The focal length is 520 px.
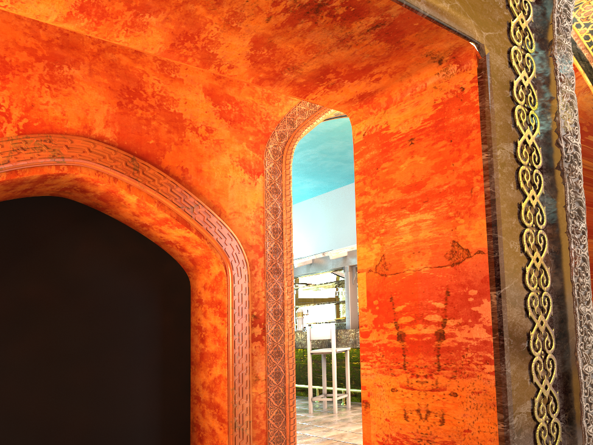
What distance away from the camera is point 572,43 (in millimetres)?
5352

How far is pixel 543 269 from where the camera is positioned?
2618mm

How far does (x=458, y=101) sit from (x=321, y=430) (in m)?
5.04

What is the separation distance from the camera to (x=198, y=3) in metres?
2.45

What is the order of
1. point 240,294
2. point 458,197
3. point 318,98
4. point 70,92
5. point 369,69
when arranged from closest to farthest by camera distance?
point 458,197 → point 369,69 → point 318,98 → point 70,92 → point 240,294

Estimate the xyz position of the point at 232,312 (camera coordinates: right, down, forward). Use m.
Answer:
(-0.56, 0.85, 5.09)

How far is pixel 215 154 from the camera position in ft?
17.5

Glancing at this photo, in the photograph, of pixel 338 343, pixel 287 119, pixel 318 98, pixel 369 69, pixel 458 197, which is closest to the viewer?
pixel 458 197

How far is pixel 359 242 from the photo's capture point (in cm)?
336

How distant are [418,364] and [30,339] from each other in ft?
12.0

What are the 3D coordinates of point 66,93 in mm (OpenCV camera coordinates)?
(-1757, -997, 4774)

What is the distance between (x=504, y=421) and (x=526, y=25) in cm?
220

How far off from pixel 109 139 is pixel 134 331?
1829mm

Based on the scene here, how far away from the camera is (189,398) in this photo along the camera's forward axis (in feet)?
18.4

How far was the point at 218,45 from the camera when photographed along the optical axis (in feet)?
9.14

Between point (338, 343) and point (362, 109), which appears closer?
point (362, 109)

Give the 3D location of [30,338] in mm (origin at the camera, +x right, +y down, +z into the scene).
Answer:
(-2180, 1011, 5051)

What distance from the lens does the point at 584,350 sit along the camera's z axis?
8.39ft

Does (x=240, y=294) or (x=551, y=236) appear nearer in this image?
(x=551, y=236)

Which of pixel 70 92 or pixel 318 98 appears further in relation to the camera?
pixel 70 92

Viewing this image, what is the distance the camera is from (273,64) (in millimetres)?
2935

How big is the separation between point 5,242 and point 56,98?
132 cm

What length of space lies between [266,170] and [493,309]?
3.54 meters
